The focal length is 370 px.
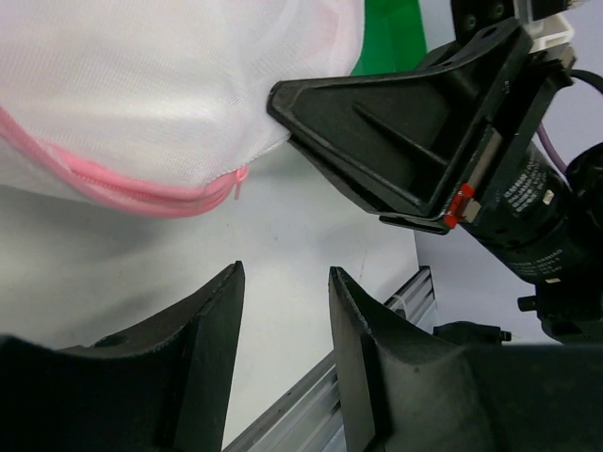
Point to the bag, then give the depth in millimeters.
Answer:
[140, 85], 106 millimeters

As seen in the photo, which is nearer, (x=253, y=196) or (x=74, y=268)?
(x=74, y=268)

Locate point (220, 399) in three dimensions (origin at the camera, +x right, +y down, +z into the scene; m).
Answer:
(-0.024, 0.052, 0.111)

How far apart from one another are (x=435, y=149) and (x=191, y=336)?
13.1cm

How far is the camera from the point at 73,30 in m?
0.093

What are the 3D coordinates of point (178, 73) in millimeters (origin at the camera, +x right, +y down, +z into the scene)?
(-37, -47, 112)

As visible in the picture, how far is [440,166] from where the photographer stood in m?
0.157

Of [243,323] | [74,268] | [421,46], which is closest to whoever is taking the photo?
[74,268]

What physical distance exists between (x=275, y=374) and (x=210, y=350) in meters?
0.244

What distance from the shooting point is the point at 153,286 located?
0.233 m

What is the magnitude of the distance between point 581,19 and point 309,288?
0.568 meters

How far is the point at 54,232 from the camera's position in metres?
0.189

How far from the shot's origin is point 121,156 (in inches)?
4.17

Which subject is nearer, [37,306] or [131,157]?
[131,157]

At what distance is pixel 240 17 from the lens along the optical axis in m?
0.121

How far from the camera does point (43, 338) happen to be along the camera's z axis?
0.181m

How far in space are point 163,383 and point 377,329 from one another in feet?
0.150

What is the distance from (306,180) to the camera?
38.9 centimetres
